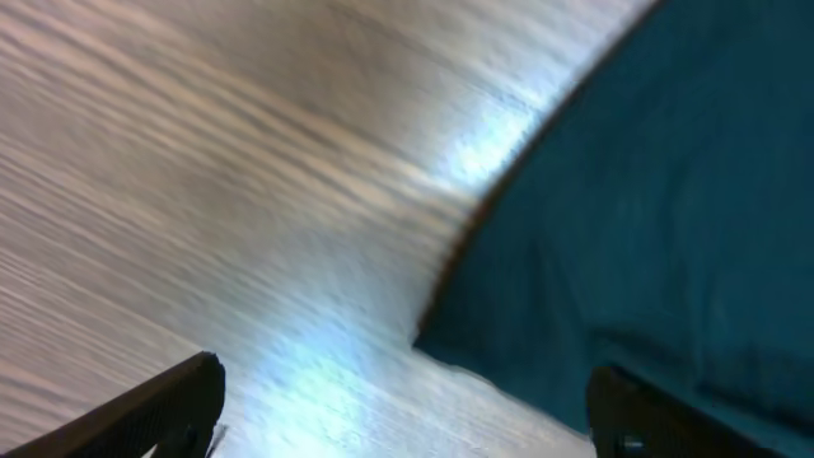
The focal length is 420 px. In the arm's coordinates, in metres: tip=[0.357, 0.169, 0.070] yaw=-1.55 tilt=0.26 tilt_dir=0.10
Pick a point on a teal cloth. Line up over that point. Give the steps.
Teal cloth: at (634, 267)
Spot straight below the gripper: (410, 274)
Error right in the picture: about 0.091 m
Error up in the picture: about 0.004 m
Picture right, in the arm's axes = (cos(yaw), sin(yaw)) = (cos(-1.55), sin(-1.55)) = (0.021, -1.000)
Picture up, in the arm's axes = (-sin(yaw), cos(yaw)) = (1.000, 0.021)
Move = error right * picture right + error up * picture up = 0.091 * (0.021, -1.000) + 0.004 * (1.000, 0.021) = (0.006, -0.091) m
Goal = tip + move = (0.357, 0.169) + (0.006, -0.091) = (0.363, 0.078) m
Length of the move = sqrt(0.006^2 + (-0.091)^2) = 0.091 m
Already lined up (within 0.02 m)? 0.091 >= 0.02, so no
